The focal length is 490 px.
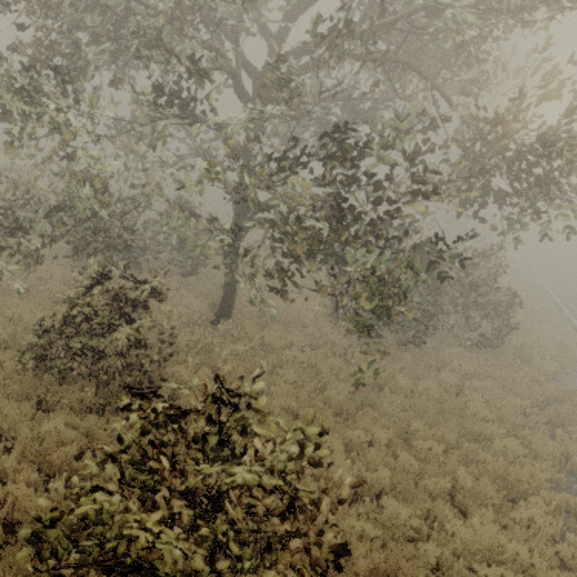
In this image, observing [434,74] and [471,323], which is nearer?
[434,74]

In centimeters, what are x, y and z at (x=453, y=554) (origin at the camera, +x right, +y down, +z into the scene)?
(253, 417, 757)

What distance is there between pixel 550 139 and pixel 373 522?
8.18 meters

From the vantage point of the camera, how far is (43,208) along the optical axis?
9.85m

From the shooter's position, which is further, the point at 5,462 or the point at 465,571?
the point at 465,571

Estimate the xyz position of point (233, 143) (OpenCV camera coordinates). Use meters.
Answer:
(-1.04, -2.46, 9.07)

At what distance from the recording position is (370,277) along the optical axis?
830 centimetres

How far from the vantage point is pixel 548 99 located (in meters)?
12.5

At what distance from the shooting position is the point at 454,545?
7322mm

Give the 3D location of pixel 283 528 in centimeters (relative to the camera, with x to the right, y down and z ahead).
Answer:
(-4, 225, 435)

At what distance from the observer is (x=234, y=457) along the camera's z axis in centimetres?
452

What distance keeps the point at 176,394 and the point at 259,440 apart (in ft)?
22.7

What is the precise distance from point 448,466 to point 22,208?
1102 cm

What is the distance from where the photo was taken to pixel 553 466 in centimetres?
1146

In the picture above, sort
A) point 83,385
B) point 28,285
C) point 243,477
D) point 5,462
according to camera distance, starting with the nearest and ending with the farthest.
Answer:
point 243,477, point 5,462, point 83,385, point 28,285

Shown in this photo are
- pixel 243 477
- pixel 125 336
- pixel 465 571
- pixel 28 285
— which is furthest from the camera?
pixel 28 285

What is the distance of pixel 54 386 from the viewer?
876cm

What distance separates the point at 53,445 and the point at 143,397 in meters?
3.40

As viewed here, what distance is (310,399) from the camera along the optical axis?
38.1ft

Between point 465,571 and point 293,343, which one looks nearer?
point 465,571

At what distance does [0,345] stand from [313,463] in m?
9.00

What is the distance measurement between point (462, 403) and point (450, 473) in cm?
442
